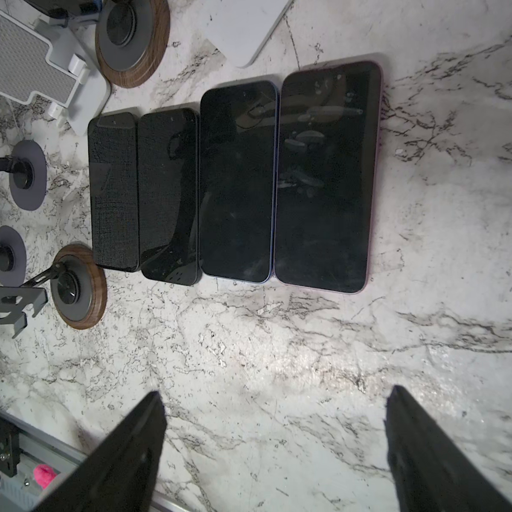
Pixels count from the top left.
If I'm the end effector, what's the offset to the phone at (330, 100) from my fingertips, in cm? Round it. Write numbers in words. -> Right: five centimetres / up: eight centimetres / forward: sixteen centimetres
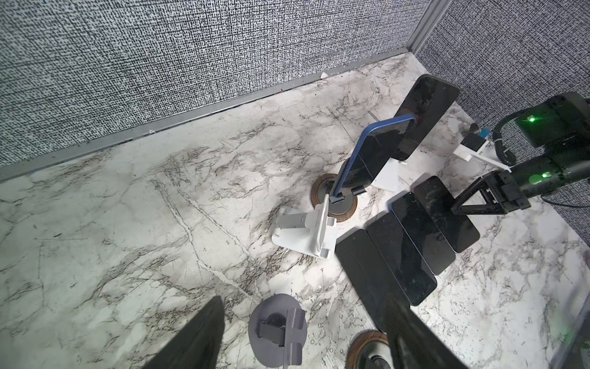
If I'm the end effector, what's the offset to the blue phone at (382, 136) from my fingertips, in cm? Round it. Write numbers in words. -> Right: nine centimetres / up: three centimetres / forward: eighteen centimetres
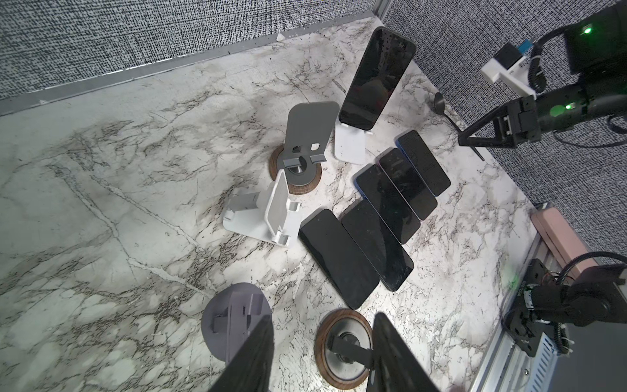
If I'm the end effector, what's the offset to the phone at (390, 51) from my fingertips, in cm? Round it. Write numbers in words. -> Right: eleven centimetres / up: thirteen centimetres / forward: thirty-two centimetres
